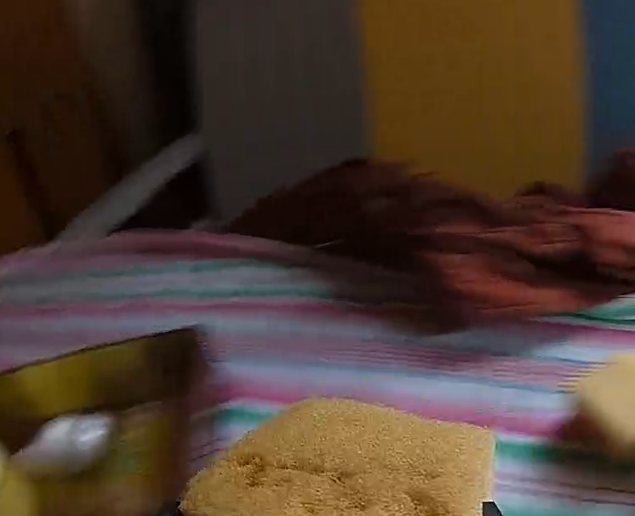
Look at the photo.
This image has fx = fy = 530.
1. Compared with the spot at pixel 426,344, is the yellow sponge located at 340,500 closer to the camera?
yes
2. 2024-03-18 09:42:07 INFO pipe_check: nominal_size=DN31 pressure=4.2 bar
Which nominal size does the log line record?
The log line records a nominal size of DN31.
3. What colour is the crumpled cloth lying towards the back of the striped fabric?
The crumpled cloth is a dark reddish brown.
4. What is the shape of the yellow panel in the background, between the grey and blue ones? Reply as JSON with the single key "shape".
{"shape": "rectangular"}
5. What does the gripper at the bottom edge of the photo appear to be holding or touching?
It appears to be holding a yellow, porous, sponge-like block.
